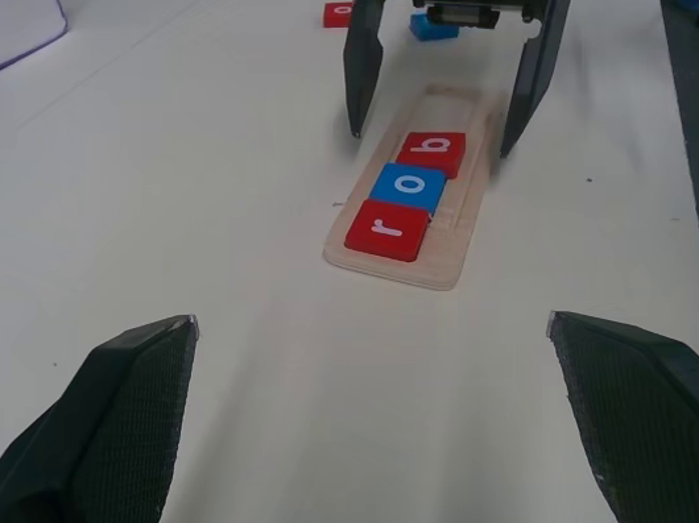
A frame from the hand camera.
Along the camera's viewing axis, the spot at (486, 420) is 6.5 in out.
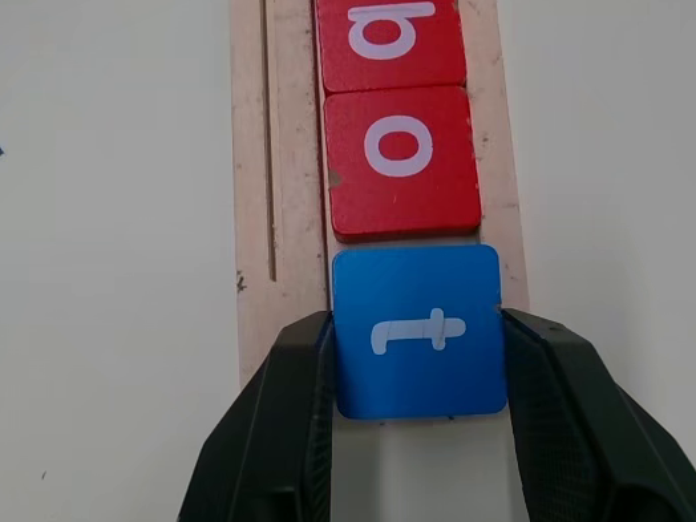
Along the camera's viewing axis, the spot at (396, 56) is 4.2 in out.
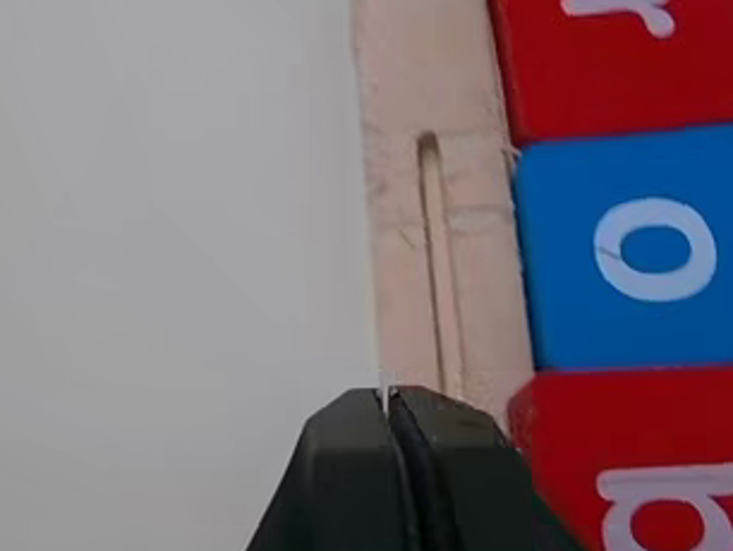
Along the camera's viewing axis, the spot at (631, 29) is 4.8 in out.
